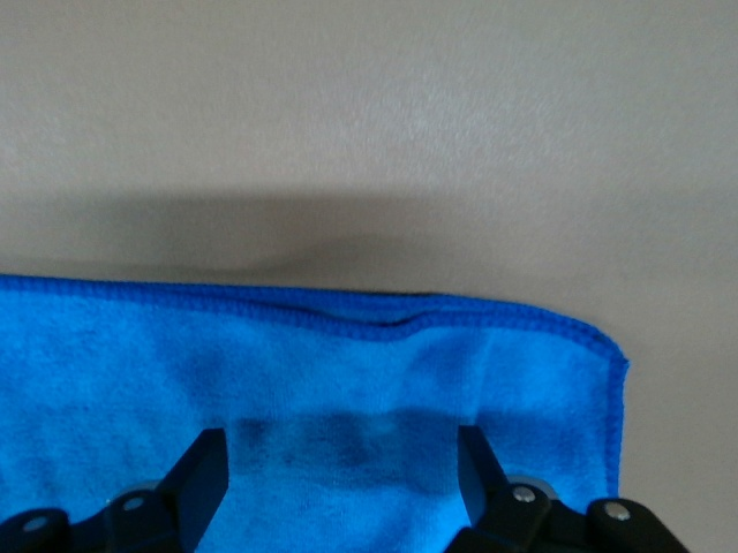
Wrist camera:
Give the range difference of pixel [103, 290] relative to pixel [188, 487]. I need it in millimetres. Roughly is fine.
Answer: 25 millimeters
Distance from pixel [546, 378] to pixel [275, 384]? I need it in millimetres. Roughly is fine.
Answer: 92 millimeters
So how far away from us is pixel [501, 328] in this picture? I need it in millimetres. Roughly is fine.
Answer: 148 millimeters
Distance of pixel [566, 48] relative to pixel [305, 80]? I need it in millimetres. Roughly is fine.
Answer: 80 millimeters
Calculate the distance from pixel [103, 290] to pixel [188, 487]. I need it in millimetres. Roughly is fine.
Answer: 70 millimeters
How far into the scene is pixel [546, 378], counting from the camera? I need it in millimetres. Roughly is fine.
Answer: 151 millimeters
